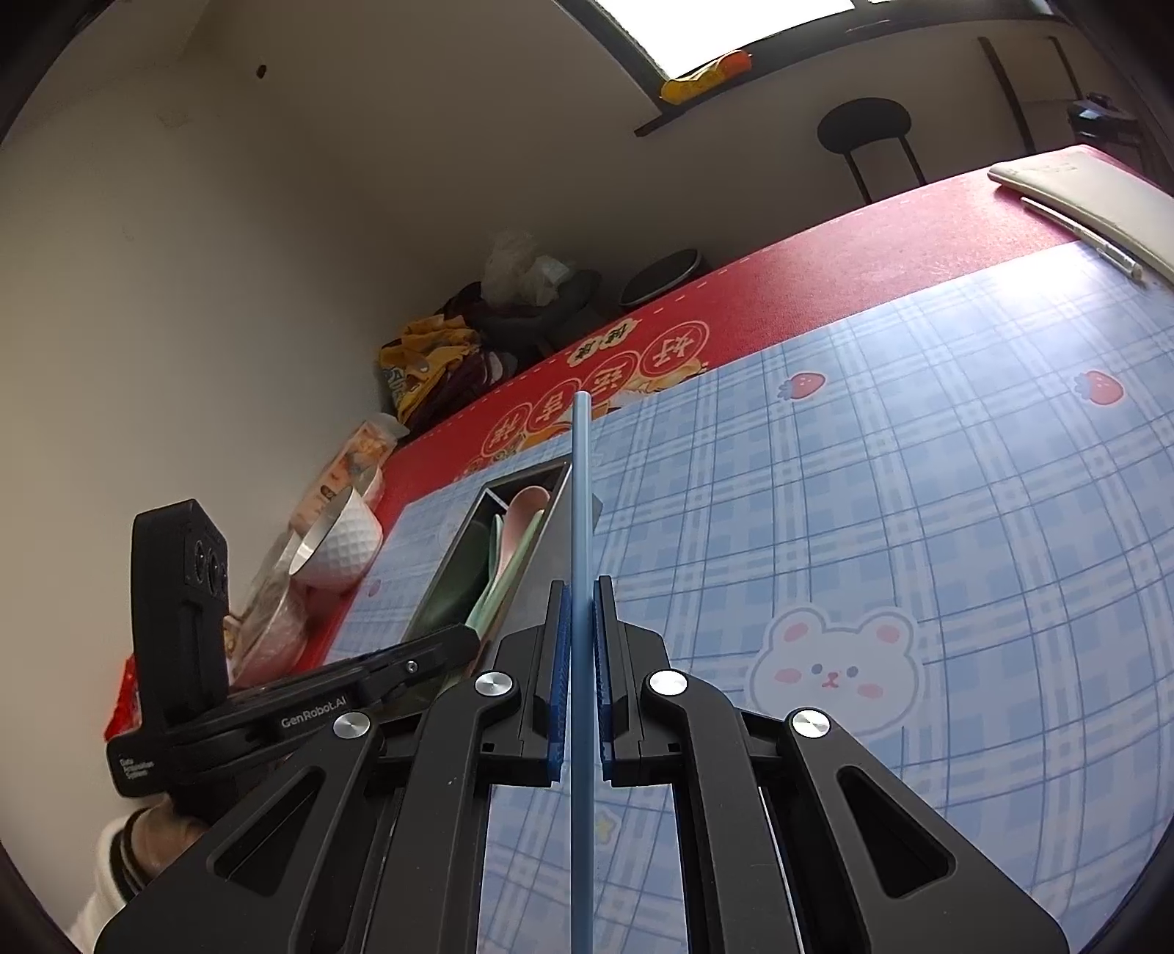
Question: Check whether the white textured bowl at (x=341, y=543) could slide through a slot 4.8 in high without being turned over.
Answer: yes

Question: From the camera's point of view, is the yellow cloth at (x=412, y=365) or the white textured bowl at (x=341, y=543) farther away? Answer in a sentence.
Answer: I think the yellow cloth.

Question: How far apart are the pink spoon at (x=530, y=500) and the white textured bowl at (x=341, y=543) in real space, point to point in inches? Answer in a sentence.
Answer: It's about 12.8 in.

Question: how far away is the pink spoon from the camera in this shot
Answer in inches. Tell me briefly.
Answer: 11.1 in, roughly.

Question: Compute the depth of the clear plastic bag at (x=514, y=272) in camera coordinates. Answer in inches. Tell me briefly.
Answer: About 39.8 in from the camera.

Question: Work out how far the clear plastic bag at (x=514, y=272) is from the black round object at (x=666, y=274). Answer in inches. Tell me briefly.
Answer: ~14.4 in

